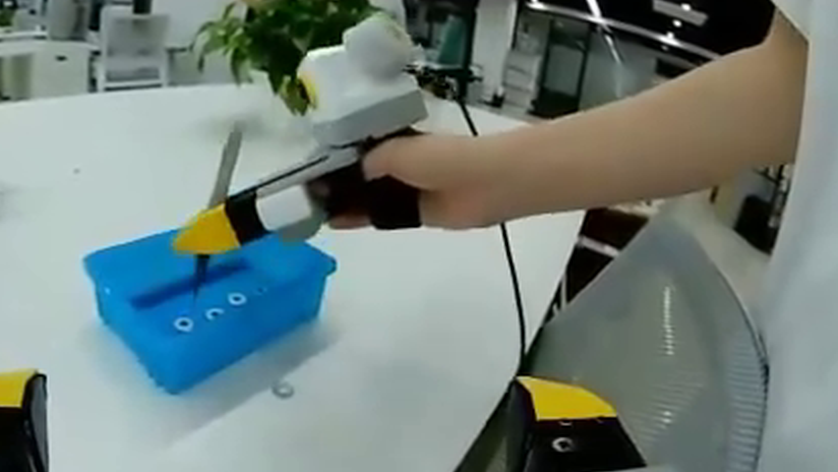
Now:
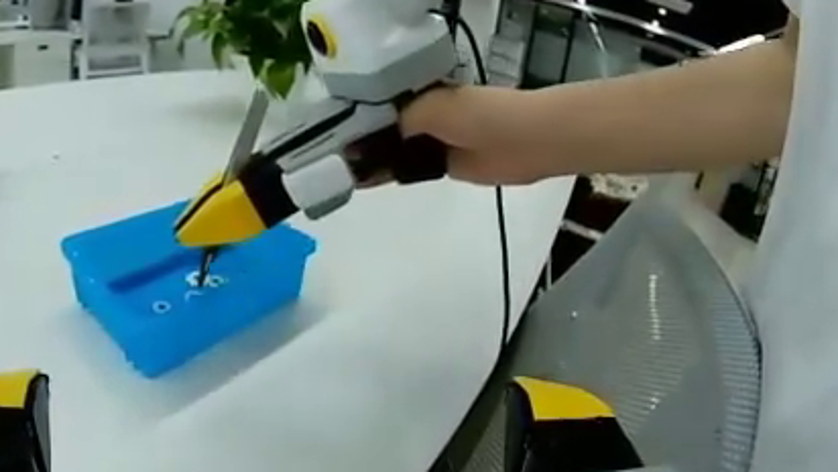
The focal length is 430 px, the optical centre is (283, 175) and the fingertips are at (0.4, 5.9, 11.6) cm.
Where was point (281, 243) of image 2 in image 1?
[300, 262]
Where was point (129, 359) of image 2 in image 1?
[151, 375]
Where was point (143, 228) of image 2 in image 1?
[163, 246]
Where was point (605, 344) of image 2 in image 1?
[617, 361]
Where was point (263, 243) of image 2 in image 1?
[279, 263]
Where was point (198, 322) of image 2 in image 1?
[219, 340]
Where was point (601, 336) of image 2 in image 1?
[613, 353]
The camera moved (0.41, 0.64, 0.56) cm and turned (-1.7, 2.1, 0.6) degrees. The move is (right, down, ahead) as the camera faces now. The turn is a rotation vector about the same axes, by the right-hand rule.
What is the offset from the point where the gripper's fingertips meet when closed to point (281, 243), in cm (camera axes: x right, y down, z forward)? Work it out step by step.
In image 1: (300, 262)
Lens distortion: small
With the camera's turn undone = (300, 262) rotated by (1.7, -2.1, -0.6) degrees = (285, 249)
Shift in y = 249 − 243 = 6 px, too small to triangulate
Depth by eye ≈ 35.7 cm
Right of the camera = (x − centre x) × depth ÷ focal length = (281 − 283) × 35.7 ÷ 430 = -0.2 cm
Down from the camera = (y − centre y) × depth ÷ focal length = (243 − 175) × 35.7 ÷ 430 = 5.6 cm
Offset = (right, down, depth) − fingertips = (-0.2, 5.6, 35.7) − (0.4, 5.9, 11.6) = (-0.6, -0.3, 24.1) cm
Between the fingers? no
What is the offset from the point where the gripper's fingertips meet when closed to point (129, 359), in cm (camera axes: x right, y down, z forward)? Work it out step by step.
In image 1: (151, 375)
Lens distortion: too large to triangulate
Depth by eye ≈ 25.1 cm
Right of the camera ≈ -10.1 cm
Down from the camera ≈ 12.1 cm
Offset = (right, down, depth) − fingertips = (-10.1, 12.1, 25.1) − (0.4, 5.9, 11.6) = (-10.5, 6.2, 13.5) cm
Between the fingers? no
